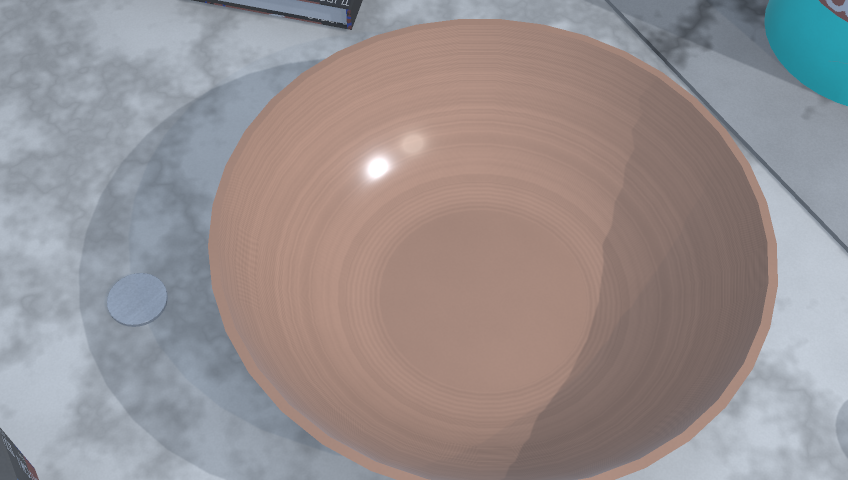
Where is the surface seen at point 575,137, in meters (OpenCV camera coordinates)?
(0.058, -0.039, 0.394)

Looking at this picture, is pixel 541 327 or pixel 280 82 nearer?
pixel 541 327

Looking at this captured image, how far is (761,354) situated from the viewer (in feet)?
1.21

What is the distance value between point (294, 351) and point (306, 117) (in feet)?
0.28

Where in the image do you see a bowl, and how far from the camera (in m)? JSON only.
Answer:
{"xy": [493, 255], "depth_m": 0.384}

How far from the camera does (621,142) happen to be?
0.39 m

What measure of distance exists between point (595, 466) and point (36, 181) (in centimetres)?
24.1

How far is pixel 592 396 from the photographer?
34.9 cm

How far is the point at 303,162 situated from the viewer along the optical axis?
37.5 centimetres

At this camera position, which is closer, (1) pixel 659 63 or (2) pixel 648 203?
(2) pixel 648 203

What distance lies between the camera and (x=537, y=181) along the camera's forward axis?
1.306 feet

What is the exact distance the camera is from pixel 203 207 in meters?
0.40

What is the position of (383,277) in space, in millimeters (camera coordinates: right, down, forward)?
(-15, 14, 378)

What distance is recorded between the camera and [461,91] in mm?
396

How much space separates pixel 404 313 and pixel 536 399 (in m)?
0.06

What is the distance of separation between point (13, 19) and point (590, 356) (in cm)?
28.7

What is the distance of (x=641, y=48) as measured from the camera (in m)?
0.45

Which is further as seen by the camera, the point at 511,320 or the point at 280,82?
the point at 280,82
